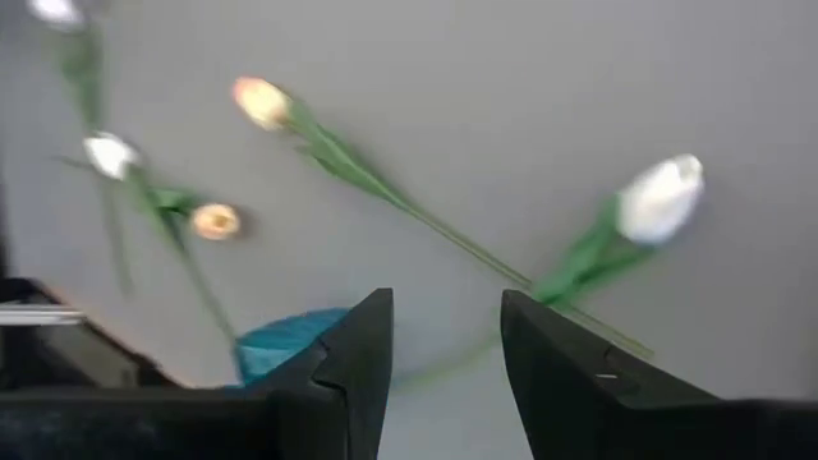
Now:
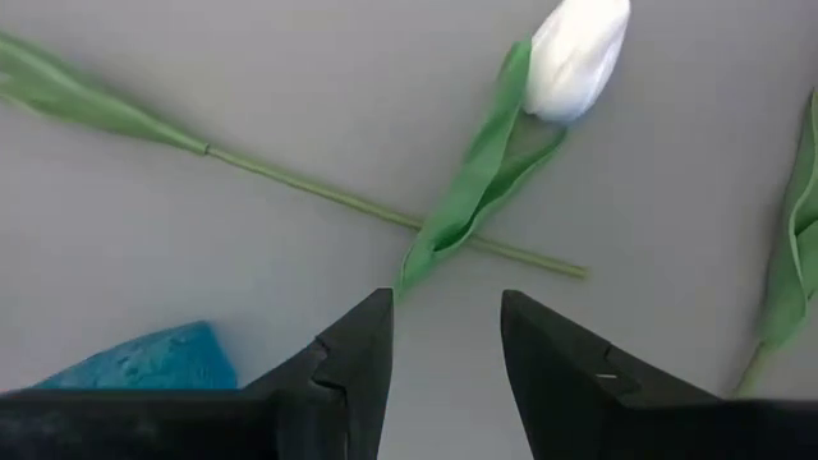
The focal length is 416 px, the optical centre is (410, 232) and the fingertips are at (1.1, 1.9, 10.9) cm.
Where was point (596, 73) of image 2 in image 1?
[671, 219]
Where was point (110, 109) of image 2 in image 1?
[361, 175]
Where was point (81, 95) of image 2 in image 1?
[349, 166]
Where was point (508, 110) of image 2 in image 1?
[602, 230]
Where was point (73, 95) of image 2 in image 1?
[342, 162]
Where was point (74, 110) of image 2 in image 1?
[341, 171]
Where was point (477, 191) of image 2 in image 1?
[575, 275]
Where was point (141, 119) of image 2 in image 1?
[376, 184]
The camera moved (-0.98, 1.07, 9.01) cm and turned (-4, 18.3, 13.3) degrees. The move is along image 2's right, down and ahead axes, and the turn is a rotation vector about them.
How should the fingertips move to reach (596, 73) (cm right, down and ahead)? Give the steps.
In image 1: (671, 219)
Lens distortion: small
Corrected for the turn = (671, 219) rotated by (4, -18.3, -13.3) degrees = (503, 155)
Shift in x = 503 - 596 = -93 px
Pixels from centre = 503 - 410 = 93 px
Depth = (focal length * move right - pixels from centre * move ahead) / shift = (416 * (-0.98) - 93 * 9.01) / (-93) = (-407.68 - 837.93) / (-93) = -1245.61 / (-93) = 13.4 cm
Right of the camera = (x - centre x) * depth / focal length = (596 - 410) * 13.4 / 416 = 6.0 cm
Down from the camera = (y - centre y) * depth / focal length = (73 - 232) * 13.4 / 416 = -5.1 cm
From the fingertips = (right, down, depth) - fingertips = (6.0, -5.1, 13.4) - (1.1, 1.9, 10.9) = (4.9, -7.0, 2.5) cm
Between the fingers? no
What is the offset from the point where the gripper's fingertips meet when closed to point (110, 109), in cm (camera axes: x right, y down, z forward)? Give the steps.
In image 1: (361, 175)
Lens distortion: small
Corrected for the turn = (361, 175) rotated by (4, -18.3, -13.3) degrees = (198, 169)
Shift in x = 198 - 110 = 88 px
Pixels from centre = 198 - 410 = -212 px
Depth = (focal length * move right - pixels from centre * move ahead) / shift = (416 * (-0.98) - (-212) * 9.01) / 88 = (-407.68 - (-1910.12)) / 88 = 1502.44 / 88 = 17.1 cm
Right of the camera ~ -12.5 cm
Down from the camera ~ -5.1 cm
From the fingertips = (right, down, depth) - fingertips = (-12.5, -5.1, 17.1) - (1.1, 1.9, 10.9) = (-13.6, -7.0, 6.2) cm
Between the fingers? no
